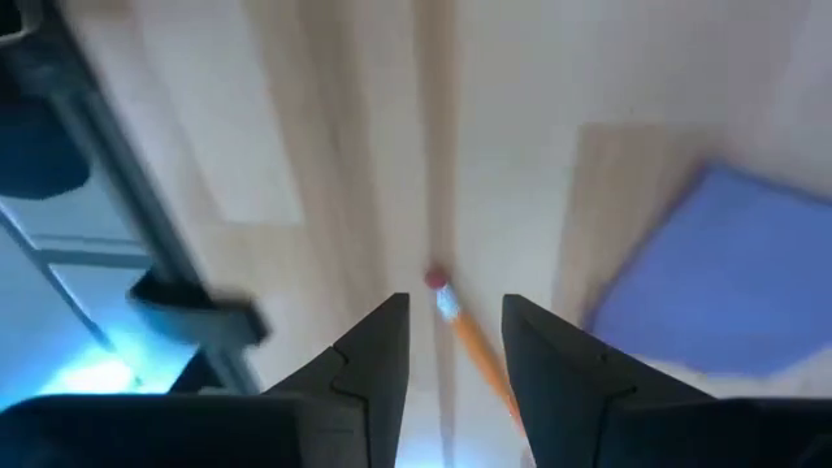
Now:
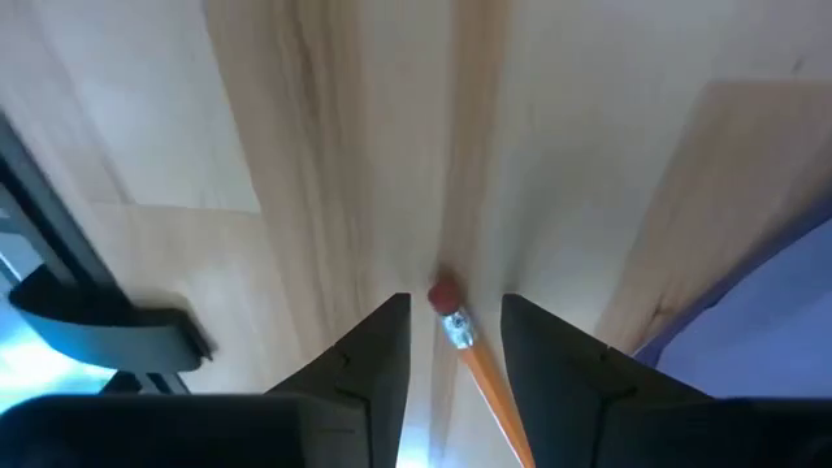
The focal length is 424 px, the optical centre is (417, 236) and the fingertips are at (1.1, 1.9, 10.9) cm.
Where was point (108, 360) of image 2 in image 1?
[191, 343]
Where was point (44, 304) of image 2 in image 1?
[149, 301]
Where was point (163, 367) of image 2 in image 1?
[232, 347]
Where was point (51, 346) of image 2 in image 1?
[150, 333]
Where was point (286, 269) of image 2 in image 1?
[323, 265]
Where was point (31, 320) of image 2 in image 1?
[139, 312]
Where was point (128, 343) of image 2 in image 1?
[207, 328]
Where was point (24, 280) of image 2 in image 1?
[138, 281]
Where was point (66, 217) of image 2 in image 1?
[171, 232]
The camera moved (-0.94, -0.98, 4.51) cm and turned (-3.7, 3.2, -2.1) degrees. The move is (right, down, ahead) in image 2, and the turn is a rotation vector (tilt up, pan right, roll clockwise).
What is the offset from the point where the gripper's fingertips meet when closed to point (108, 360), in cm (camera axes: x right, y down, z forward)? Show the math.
In image 1: (191, 343)
Lens distortion: small
Corrected for the turn = (191, 343) rotated by (3.7, -3.2, 2.1) degrees = (160, 308)
Disparity in x = 160 − 108 = 52 px
Pixels from centre = 160 − 417 = -257 px
Depth = (focal length × move right − pixels from centre × move ahead) ÷ disparity = (424 × (-0.94) − (-257) × 4.51) ÷ 52 = (-398.56 − (-1159.07)) ÷ 52 = 760.51 ÷ 52 = 14.6 cm
Right of the camera ≈ -10.8 cm
Down from the camera ≈ 4.3 cm
Offset = (right, down, depth) − fingertips = (-10.8, 4.3, 14.6) − (1.1, 1.9, 10.9) = (-11.9, 2.4, 3.7) cm
If I closed now, would that point be between the fingertips? no
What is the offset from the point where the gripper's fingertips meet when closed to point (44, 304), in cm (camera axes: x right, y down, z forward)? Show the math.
In image 1: (149, 301)
Lens distortion: small
Corrected for the turn = (149, 301) rotated by (3.7, -3.2, 2.1) degrees = (115, 265)
Disparity in x = 115 − 44 = 71 px
Pixels from centre = 115 − 417 = -302 px
Depth = (focal length × move right − pixels from centre × move ahead) ÷ disparity = (424 × (-0.94) − (-302) × 4.51) ÷ 71 = (-398.56 − (-1362.02)) ÷ 71 = 963.46 ÷ 71 = 13.6 cm
Right of the camera = (x − centre x) × depth ÷ focal length = (44 − 417) × 13.6 ÷ 424 = -12.0 cm
Down from the camera = (y − centre y) × depth ÷ focal length = (304 − 236) × 13.6 ÷ 424 = 2.2 cm
Offset = (right, down, depth) − fingertips = (-12.0, 2.2, 13.6) − (1.1, 1.9, 10.9) = (-13.1, 0.3, 2.7) cm
If I closed now, would that point be between the fingertips? no
